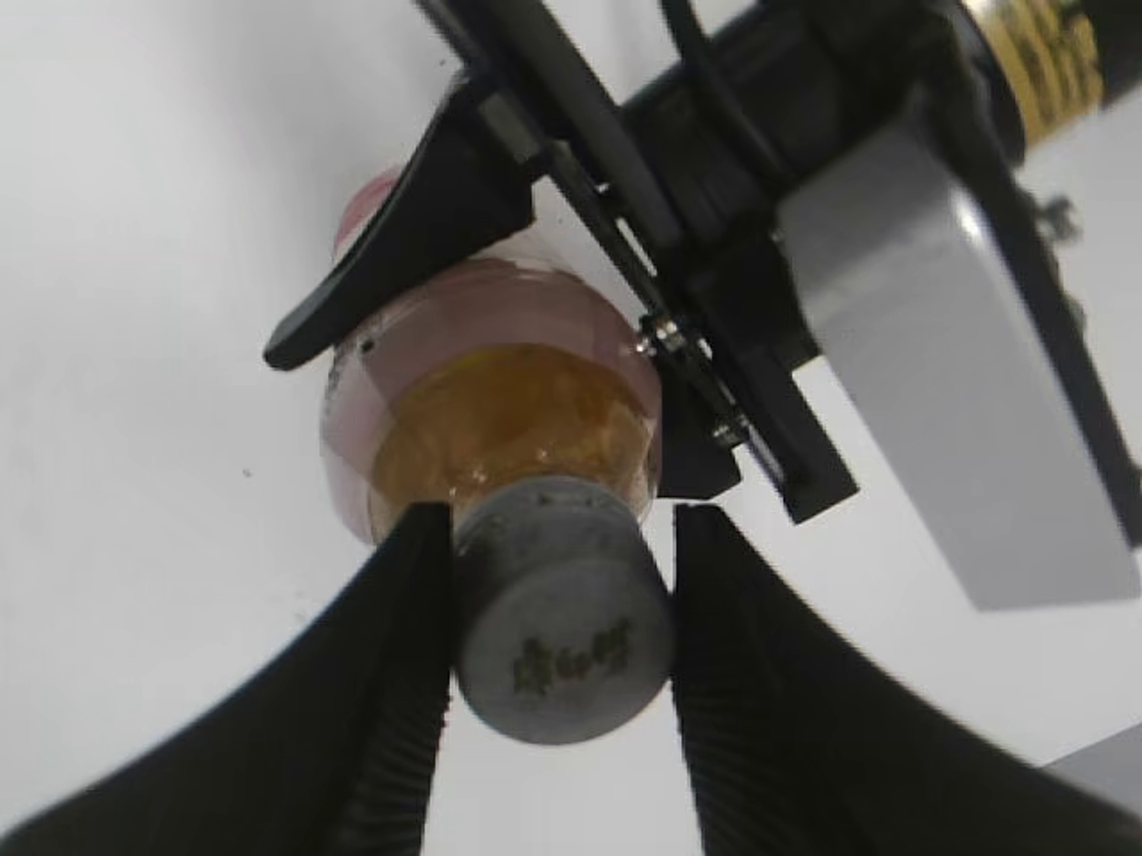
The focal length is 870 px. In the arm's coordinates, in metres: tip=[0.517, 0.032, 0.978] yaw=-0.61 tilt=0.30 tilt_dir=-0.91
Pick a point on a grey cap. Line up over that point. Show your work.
Grey cap: at (562, 625)
Where the gripper would land: (567, 578)
Offset right in the image ≈ -0.005 m
Offset up in the image ≈ 0.007 m, ignoring height (the point only appears below the landing spot because of the viewpoint)
Image right, in the arm's axes = (cos(yaw), sin(yaw)) = (cos(-0.61), sin(-0.61)) = (0.820, -0.573)
Image up, in the arm's axes = (-sin(yaw), cos(yaw)) = (0.573, 0.820)
Move = offset right × image right + offset up × image up = -0.005 × (0.820, -0.573) + 0.007 × (0.573, 0.820) = (0.000, 0.009) m
New position = tip + move = (0.517, 0.032) + (0.000, 0.009) = (0.517, 0.041) m
Distance to move = √(0.000² + 0.009²) = 0.009 m
Lined up already (within 0.02 m)? 0.009 < 0.02, so yes
